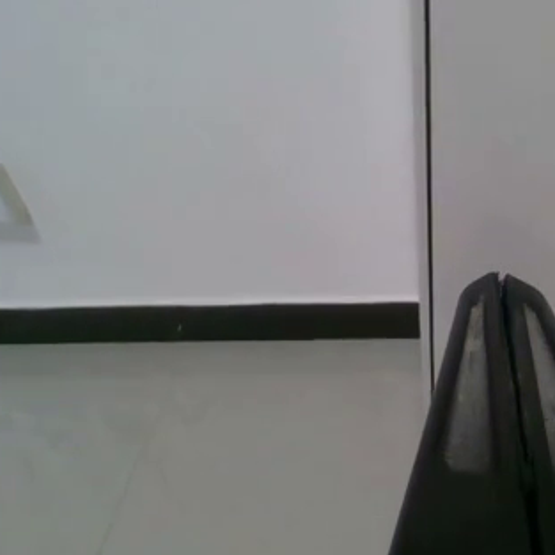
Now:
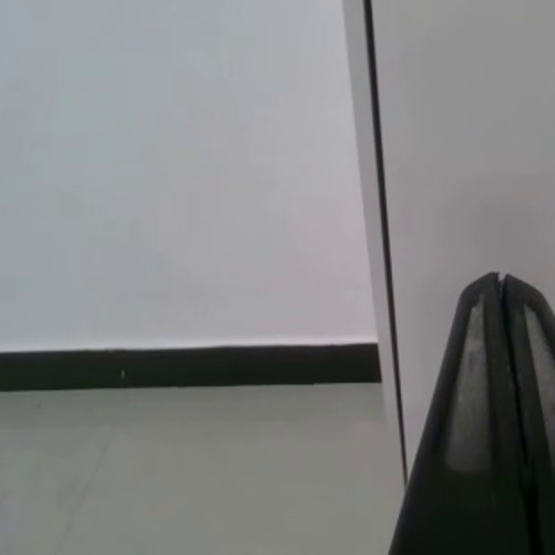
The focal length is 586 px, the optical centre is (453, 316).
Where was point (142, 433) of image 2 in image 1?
[202, 376]
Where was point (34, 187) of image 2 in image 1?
[125, 161]
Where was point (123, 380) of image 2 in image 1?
[183, 333]
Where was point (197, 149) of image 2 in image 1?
[263, 131]
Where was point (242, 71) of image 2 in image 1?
[304, 67]
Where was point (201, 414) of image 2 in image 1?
[251, 361]
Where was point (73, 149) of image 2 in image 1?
[161, 130]
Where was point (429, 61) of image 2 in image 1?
[477, 60]
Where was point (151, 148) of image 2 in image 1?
[225, 129]
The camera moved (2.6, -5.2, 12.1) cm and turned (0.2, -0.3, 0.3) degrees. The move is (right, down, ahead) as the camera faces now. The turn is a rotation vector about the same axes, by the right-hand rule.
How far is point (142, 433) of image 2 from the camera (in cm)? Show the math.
Same point in image 1: (202, 376)
Lens distortion: small
With the camera's turn undone = (202, 376) rotated by (-0.2, 0.3, -0.3) degrees = (206, 379)
Shift in x = 206 - 142 = 64 px
Pixels from centre = 206 - 453 = -247 px
Depth = (focal length * move right - pixels from centre * move ahead) / shift = (586 * 2.6 - (-247) * 12.1) / 64 = (1523.6 - (-2988.7)) / 64 = 4512.3 / 64 = 70.5 cm
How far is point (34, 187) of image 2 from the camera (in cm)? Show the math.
Same point in image 1: (125, 161)
Lens distortion: small
With the camera's turn undone = (125, 161) rotated by (-0.2, 0.3, -0.3) degrees = (129, 165)
Shift in x = 129 - 34 = 95 px
Pixels from centre = 129 - 453 = -324 px
Depth = (focal length * move right - pixels from centre * move ahead) / shift = (586 * 2.6 - (-324) * 12.1) / 95 = (1523.6 - (-3920.4)) / 95 = 5444 / 95 = 57.3 cm
